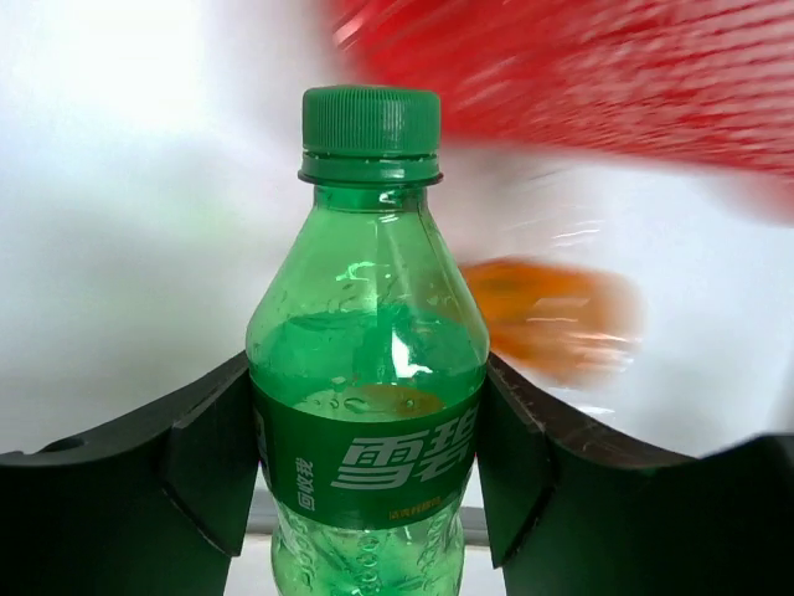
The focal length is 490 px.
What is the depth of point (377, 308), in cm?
9.3
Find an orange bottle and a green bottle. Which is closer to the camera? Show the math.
Orange bottle: pixel (563, 322), depth ≈ 28.2 cm
Green bottle: pixel (367, 338), depth ≈ 9.2 cm
Comparison: 9.2 < 28.2
Closer: green bottle
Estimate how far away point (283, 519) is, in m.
0.117
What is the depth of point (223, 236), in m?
0.289
